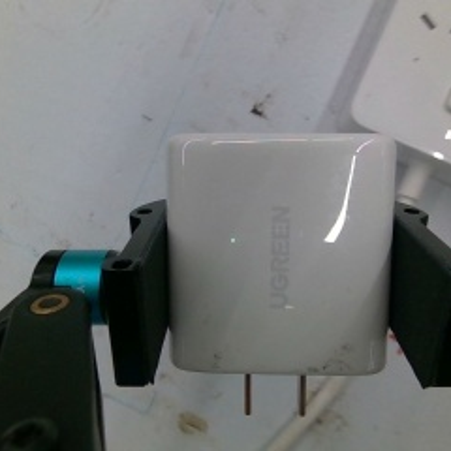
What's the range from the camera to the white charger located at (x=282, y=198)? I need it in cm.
Roughly 9.2 cm from the viewpoint.
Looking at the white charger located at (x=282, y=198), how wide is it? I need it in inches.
Around 2.0 in, I'd say.
